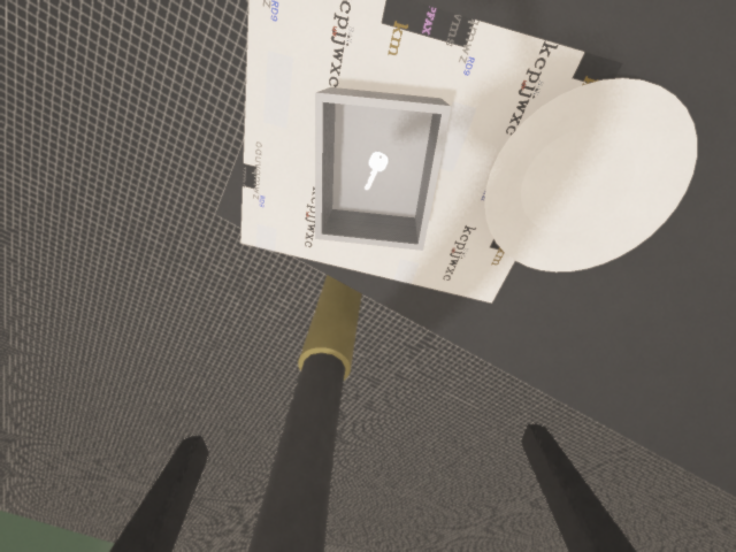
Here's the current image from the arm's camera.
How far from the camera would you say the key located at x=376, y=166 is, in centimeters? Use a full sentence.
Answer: In camera coordinates, the key located at x=376, y=166 has a depth of 40.3 centimeters.
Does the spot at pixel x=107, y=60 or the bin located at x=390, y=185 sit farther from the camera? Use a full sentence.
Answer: Between the spot at pixel x=107, y=60 and the bin located at x=390, y=185, the object deeper in the scene is the spot at pixel x=107, y=60.
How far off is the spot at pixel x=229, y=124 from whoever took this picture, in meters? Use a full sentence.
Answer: The spot at pixel x=229, y=124 lies at roughly 1.128 meters from the camera.
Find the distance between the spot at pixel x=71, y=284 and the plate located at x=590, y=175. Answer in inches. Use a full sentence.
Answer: A string stretched from the spot at pixel x=71, y=284 to the plate located at x=590, y=175 would measure 78.2 inches.
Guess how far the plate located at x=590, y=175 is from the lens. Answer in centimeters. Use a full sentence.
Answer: Measured from the camera, the plate located at x=590, y=175 is 39.3 centimeters away.
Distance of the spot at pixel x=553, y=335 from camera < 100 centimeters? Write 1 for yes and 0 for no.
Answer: 1
